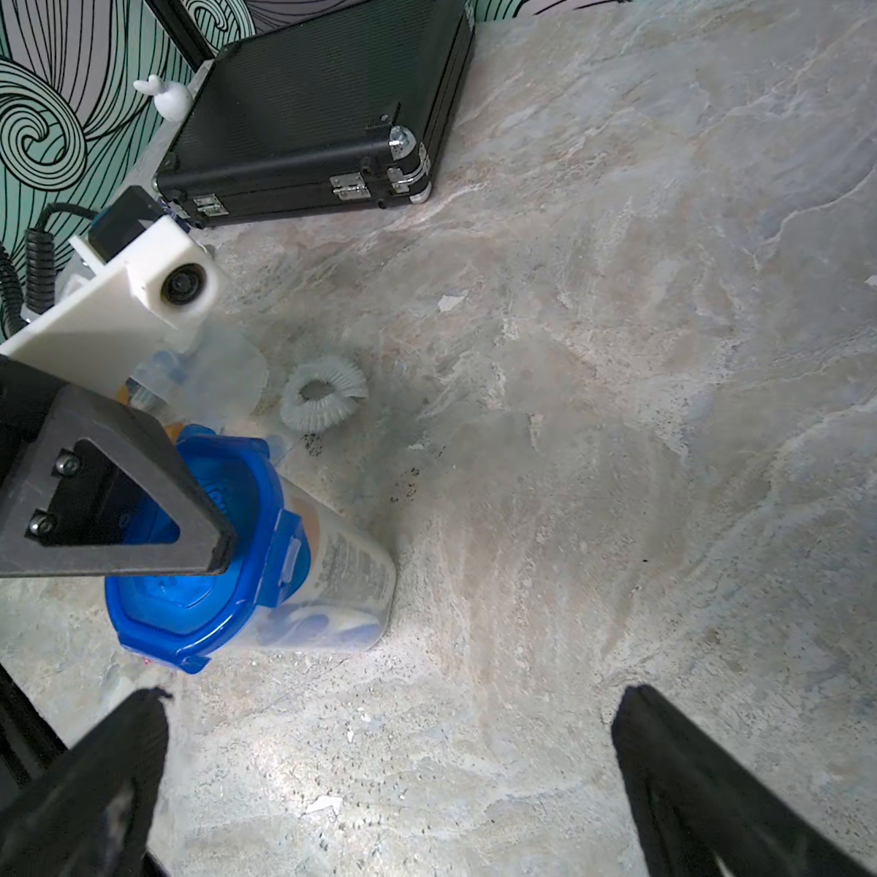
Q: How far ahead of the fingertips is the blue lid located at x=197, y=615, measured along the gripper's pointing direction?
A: The blue lid located at x=197, y=615 lies ahead of the gripper tips, along the gripper axis, by 71 millimeters.
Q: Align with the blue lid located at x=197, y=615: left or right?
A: Measured against the claw, the blue lid located at x=197, y=615 lies left.
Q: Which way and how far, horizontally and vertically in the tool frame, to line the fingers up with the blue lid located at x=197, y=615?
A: Aligning the claw with the blue lid located at x=197, y=615 in the end effector's frame takes 68 millimeters left and 49 millimeters down.
